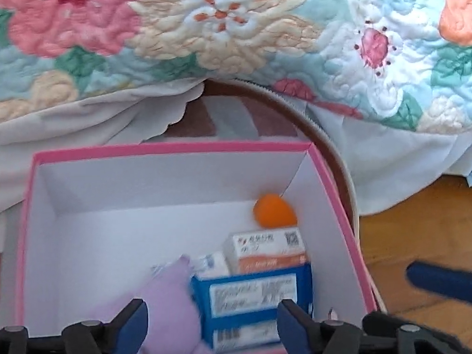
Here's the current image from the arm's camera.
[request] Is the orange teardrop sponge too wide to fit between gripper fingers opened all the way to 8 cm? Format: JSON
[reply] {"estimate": false}
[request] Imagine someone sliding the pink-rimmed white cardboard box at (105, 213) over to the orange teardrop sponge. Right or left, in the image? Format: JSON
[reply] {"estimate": "right"}
